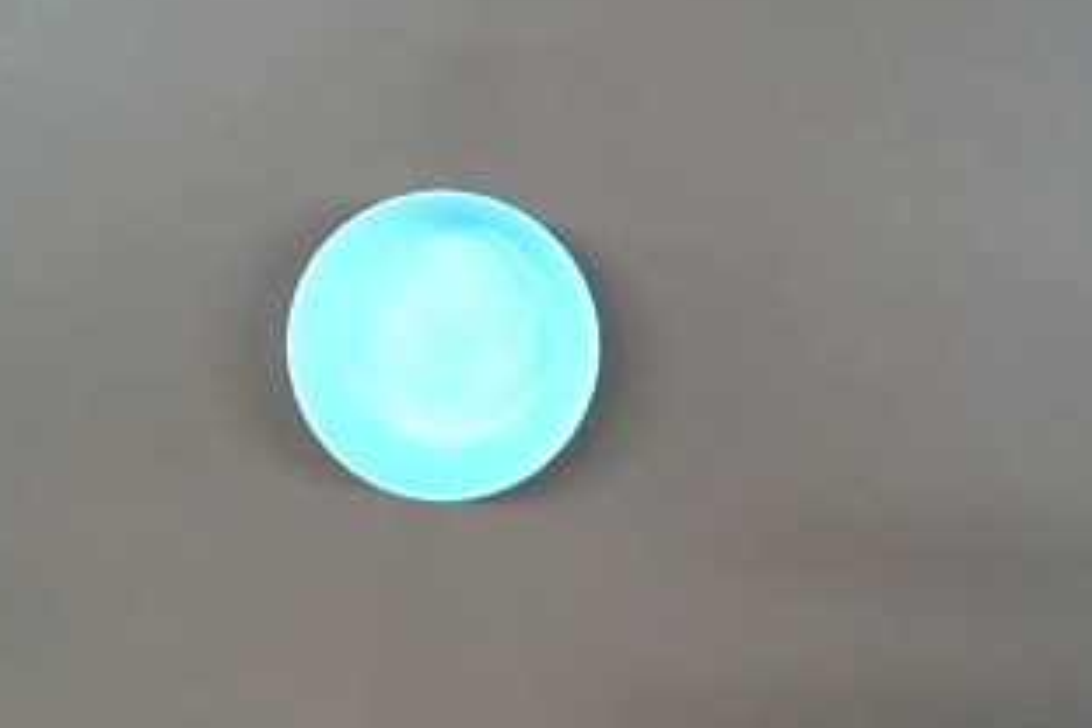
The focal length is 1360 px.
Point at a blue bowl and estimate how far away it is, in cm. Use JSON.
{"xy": [442, 344], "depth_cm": 56.0}
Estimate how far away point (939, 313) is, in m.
0.558
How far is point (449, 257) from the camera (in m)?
0.551
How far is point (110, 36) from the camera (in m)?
0.535
